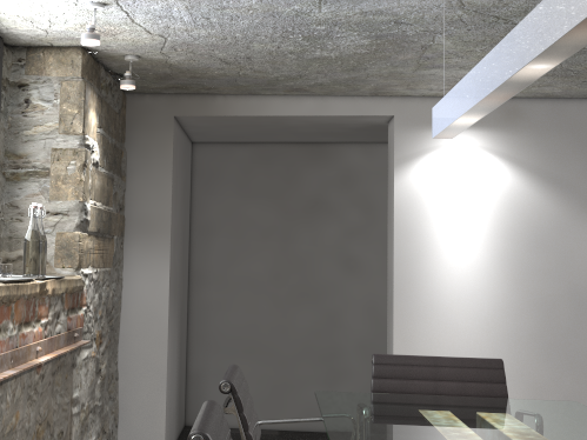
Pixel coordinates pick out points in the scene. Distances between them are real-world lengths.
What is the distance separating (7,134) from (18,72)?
0.99 ft

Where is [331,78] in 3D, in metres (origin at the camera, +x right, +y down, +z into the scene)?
(0.20, -0.76, 5.60)

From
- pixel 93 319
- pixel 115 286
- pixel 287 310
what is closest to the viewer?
pixel 93 319

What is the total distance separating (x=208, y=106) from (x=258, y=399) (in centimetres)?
233

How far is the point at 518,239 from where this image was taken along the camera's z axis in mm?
6155

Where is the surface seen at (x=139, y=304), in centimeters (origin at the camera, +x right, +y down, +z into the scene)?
(-90, 49, 610)

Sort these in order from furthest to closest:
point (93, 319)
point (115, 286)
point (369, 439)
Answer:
point (115, 286), point (93, 319), point (369, 439)

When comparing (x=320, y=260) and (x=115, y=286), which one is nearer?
(x=115, y=286)

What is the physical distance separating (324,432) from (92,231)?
3.04 m

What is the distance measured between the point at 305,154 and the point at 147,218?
5.74 feet

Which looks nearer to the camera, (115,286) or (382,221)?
(115,286)

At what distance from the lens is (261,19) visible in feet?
13.9

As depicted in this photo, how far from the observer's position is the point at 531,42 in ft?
7.86

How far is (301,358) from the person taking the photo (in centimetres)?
746

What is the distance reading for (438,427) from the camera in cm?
308

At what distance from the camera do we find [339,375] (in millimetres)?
7463

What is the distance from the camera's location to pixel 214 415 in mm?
2303

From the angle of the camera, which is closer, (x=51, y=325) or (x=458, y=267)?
(x=51, y=325)

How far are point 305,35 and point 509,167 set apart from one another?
2.07 m

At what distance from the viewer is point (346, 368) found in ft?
24.5

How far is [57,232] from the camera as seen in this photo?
4.76 metres

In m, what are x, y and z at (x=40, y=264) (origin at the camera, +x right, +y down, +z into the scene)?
(-1.01, 0.18, 4.10)

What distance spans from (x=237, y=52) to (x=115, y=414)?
7.52 feet
